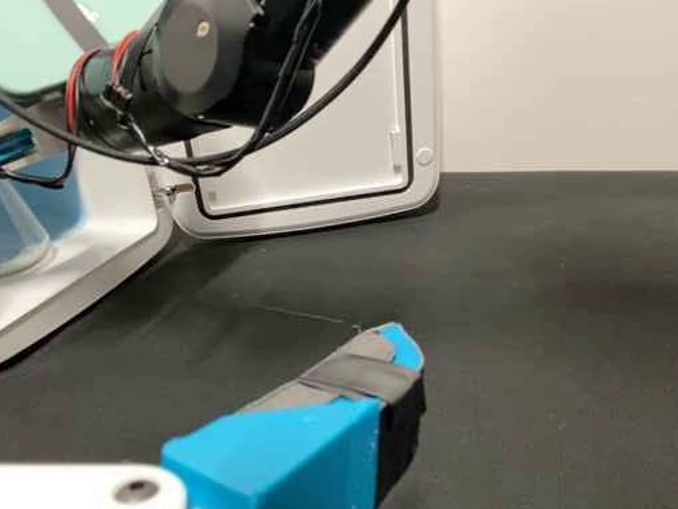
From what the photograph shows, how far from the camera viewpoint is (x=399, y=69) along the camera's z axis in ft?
1.875

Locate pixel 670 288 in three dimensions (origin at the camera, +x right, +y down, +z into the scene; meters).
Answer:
(0.227, 0.024, 0.432)

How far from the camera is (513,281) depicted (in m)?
0.465

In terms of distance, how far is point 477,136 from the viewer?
721 millimetres

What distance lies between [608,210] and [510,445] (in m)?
0.346

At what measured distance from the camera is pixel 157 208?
58.8 centimetres

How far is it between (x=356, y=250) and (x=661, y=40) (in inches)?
14.74

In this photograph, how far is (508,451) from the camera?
0.298m

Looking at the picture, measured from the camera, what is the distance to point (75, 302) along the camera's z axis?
48.0 centimetres

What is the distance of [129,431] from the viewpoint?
0.338 m

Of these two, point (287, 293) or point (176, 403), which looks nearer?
point (176, 403)

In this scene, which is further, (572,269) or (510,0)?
(510,0)

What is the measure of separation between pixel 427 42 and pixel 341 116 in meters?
0.100

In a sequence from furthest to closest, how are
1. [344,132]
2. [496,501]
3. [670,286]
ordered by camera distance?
[344,132], [670,286], [496,501]

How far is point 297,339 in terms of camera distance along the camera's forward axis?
1.362ft

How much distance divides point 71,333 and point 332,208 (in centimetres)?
27.1

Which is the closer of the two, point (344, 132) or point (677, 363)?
point (677, 363)

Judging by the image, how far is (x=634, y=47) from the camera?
0.642 meters

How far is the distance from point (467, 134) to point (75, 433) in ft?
1.792

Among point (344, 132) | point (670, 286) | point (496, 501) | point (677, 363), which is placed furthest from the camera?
point (344, 132)

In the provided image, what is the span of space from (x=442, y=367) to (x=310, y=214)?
0.274 metres

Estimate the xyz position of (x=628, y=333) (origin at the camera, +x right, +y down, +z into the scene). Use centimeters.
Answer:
(17.9, 5.0, 38.5)

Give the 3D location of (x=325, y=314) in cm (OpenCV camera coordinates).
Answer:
(-1.0, 4.5, 44.3)
